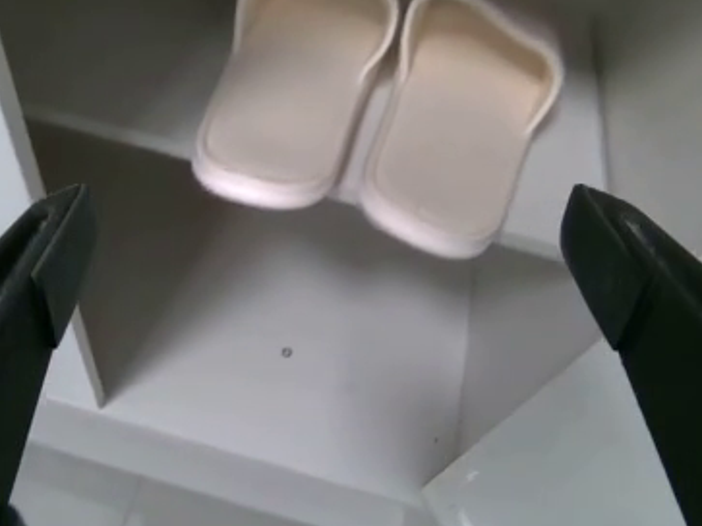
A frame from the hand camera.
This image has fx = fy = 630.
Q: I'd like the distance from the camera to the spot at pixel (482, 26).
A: 332 mm.
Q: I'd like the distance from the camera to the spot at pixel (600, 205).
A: 119 mm.
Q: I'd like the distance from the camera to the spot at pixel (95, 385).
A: 413 mm.
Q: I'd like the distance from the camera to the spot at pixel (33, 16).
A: 351 mm.
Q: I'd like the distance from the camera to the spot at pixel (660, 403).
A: 103 mm.
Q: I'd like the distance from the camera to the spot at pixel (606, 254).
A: 116 mm.
